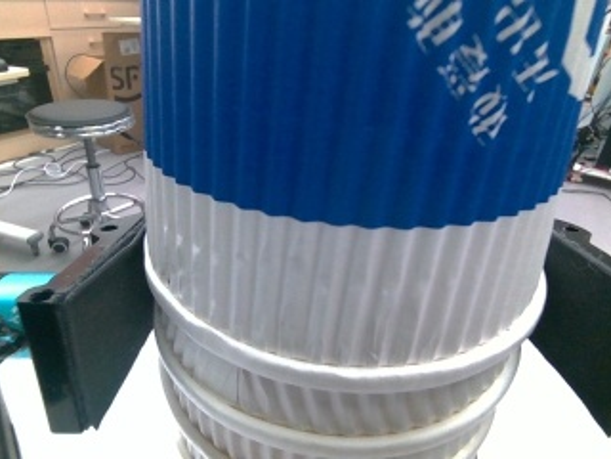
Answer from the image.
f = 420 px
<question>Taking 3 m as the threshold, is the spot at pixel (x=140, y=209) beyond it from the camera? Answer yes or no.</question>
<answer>no</answer>
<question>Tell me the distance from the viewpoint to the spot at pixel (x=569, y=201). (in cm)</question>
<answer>227.1</answer>
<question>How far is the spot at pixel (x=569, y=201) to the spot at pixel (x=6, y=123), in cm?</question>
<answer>311.1</answer>
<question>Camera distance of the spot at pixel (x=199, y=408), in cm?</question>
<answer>6.3</answer>
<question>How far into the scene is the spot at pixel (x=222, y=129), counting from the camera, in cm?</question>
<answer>4.5</answer>
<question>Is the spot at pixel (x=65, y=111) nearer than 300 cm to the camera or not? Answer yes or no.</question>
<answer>yes</answer>
